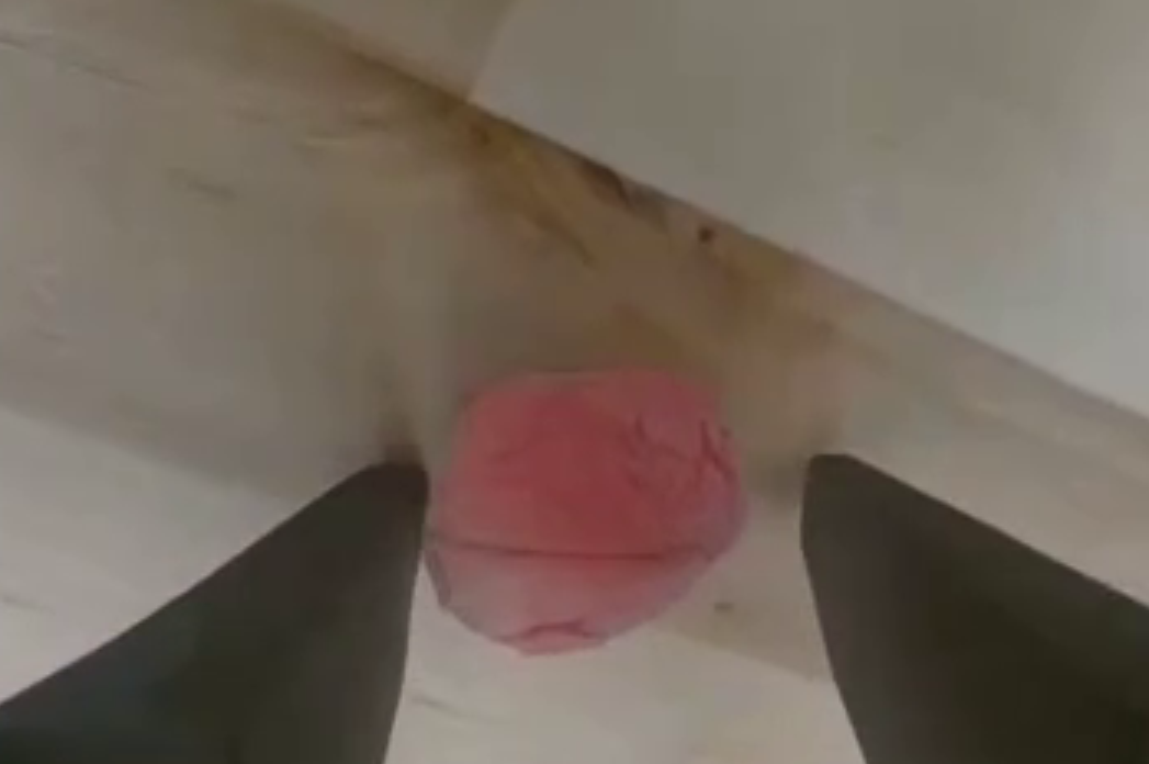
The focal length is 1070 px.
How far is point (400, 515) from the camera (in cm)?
9.2
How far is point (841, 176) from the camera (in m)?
0.086
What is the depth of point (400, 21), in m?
0.078
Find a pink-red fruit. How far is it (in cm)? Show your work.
Pixel: (590, 525)
Edge pixels: (430, 519), (746, 503)
Apparent size = √((746 - 430)² + (519 - 503)²) = 316 px
True size ≈ 2.8 cm
Distance from the camera = focal length × true size / apparent size = 1070 × 2.8 / 316 = 9.5 cm
